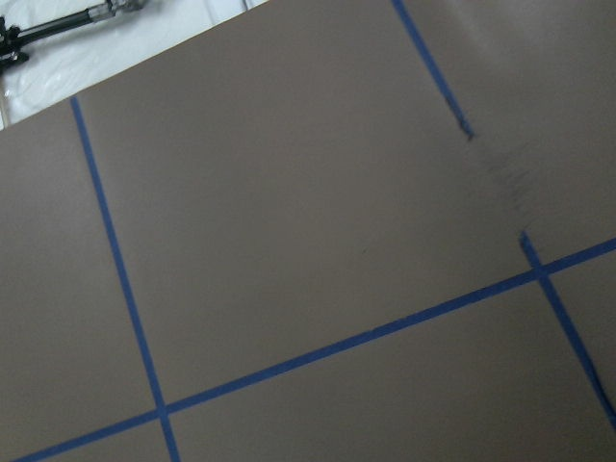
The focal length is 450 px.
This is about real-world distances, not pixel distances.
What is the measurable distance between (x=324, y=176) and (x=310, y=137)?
4.8 cm

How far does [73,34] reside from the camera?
0.609 m

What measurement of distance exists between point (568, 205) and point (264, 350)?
326 mm

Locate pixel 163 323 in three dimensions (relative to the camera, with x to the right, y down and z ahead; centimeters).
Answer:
(-15.6, 9.7, 47.9)

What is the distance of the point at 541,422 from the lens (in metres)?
0.397

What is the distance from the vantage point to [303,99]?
1.612ft

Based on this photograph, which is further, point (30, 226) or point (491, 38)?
point (30, 226)

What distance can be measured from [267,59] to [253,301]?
0.892 ft

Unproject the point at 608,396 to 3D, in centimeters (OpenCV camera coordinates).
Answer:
(26.3, 14.2, 38.9)

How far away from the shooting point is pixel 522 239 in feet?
1.396

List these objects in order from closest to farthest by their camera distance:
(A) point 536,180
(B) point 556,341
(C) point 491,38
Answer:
(B) point 556,341 → (A) point 536,180 → (C) point 491,38

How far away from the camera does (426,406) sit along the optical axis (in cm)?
41.8

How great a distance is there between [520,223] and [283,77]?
29.2 centimetres

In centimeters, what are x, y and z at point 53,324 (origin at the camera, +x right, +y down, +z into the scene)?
(-28.8, 10.3, 50.4)

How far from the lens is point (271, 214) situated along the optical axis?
47.7cm

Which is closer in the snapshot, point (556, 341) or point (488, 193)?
point (556, 341)

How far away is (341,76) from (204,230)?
0.736 ft

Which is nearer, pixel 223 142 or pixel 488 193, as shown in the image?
pixel 488 193

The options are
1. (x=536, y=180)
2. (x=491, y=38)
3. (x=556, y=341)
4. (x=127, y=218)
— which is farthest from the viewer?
(x=127, y=218)

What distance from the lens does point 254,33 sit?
515 millimetres

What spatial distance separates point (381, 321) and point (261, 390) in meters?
0.139

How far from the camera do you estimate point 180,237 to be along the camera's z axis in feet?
1.614

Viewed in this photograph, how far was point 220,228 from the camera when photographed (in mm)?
485
